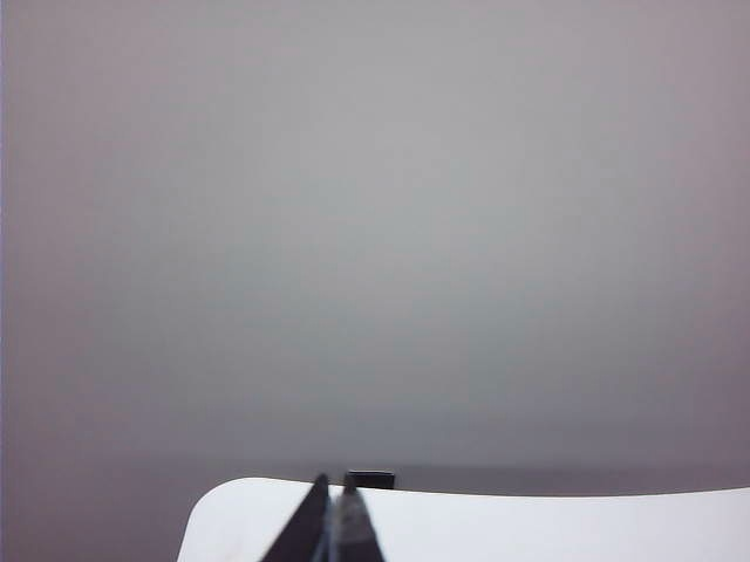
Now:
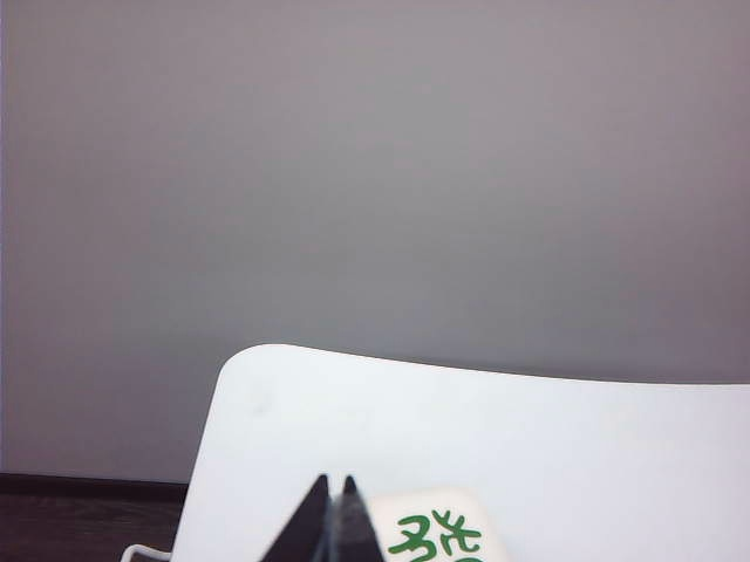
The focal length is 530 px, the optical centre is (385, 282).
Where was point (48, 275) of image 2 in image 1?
[31, 405]
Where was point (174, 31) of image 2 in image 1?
[156, 173]
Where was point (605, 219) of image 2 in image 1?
[578, 319]
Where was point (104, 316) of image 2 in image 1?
[86, 443]
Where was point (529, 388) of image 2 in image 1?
[508, 511]
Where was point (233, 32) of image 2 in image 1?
[212, 171]
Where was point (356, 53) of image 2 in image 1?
[327, 183]
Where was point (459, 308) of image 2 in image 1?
[445, 413]
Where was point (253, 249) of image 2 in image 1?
[235, 368]
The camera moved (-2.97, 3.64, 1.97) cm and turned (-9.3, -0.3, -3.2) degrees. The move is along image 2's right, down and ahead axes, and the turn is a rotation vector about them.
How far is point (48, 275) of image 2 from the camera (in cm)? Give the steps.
Same point in image 1: (31, 405)
Lens distortion: small
Without the rotation = (31, 405) rotated by (9.3, 0.3, 3.2) degrees = (39, 297)
Disparity in y = 297 - 275 = 22 px
Pixels from centre = 297 - 282 = 15 px
Depth = (focal length * move down - pixels from centre * move ahead) / disparity = (530 * 3.64 - 15 * 1.97) / 22 = (1929.2 - 29.55) / 22 = 1899.65 / 22 = 86.3 cm
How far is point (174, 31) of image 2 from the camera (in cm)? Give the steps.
Same point in image 1: (156, 173)
Lens distortion: small
Without the rotation = (156, 173) rotated by (9.3, 0.3, 3.2) degrees = (157, 66)
Disparity in y = 66 - 31 = 35 px
Pixels from centre = 66 - 282 = -216 px
Depth = (focal length * move down - pixels from centre * move ahead) / disparity = (530 * 3.64 - (-216) * 1.97) / 35 = (1929.2 - (-425.52)) / 35 = 2354.72 / 35 = 67.3 cm
